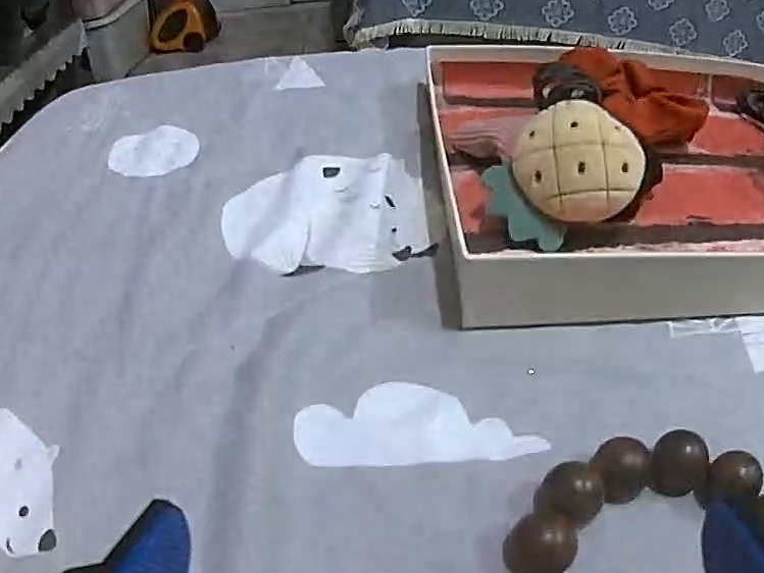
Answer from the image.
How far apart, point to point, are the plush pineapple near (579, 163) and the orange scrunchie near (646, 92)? 14.8 cm.
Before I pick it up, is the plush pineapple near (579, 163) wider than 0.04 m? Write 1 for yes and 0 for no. 1
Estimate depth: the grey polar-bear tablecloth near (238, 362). 22.8 cm.
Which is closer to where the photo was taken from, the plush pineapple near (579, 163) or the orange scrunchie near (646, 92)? The plush pineapple.
